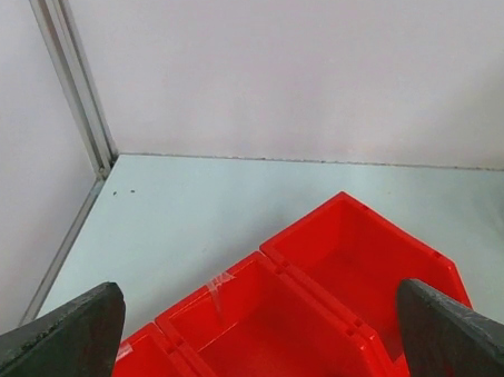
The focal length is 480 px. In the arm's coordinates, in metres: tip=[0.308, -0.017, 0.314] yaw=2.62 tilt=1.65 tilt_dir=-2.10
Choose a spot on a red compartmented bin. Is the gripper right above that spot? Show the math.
Red compartmented bin: at (287, 363)
Where the gripper would land: below the image
Gap right in the image ≈ 0.011 m
Gap up in the image ≈ 0.145 m
Image right, in the arm's axes = (cos(yaw), sin(yaw)) = (cos(2.62), sin(2.62)) = (-0.867, 0.498)
Image up, in the arm's axes = (-sin(yaw), cos(yaw)) = (-0.498, -0.867)
Move = gap right * image right + gap up * image up = 0.011 * (-0.867, 0.498) + 0.145 * (-0.498, -0.867) = (-0.082, -0.120) m
New position = tip + move = (0.308, -0.017) + (-0.082, -0.120) = (0.226, -0.137) m
Distance to move = sqrt((-0.082)^2 + (-0.120)^2) = 0.145 m
Lined up (within 0.02 m)? 0.145 >= 0.02, so no
